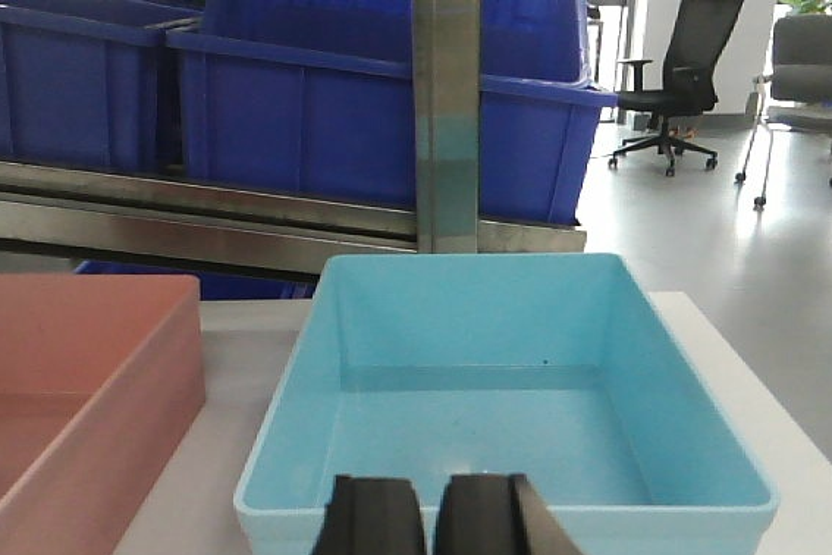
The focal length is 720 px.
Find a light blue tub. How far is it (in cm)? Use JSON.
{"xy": [438, 366], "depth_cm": 60.9}
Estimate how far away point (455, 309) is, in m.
0.584
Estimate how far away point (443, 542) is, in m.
0.097
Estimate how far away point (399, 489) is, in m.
0.108
